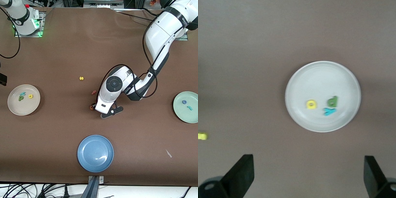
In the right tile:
Which direction and how far sideways to align the fingertips with the beige plate near (322, 78) (mm)?
Answer:
11 mm to the right, roughly.
Would the hand remain short of the beige plate near (322, 78) following a 800 mm forward move along its axis?
Answer:
no
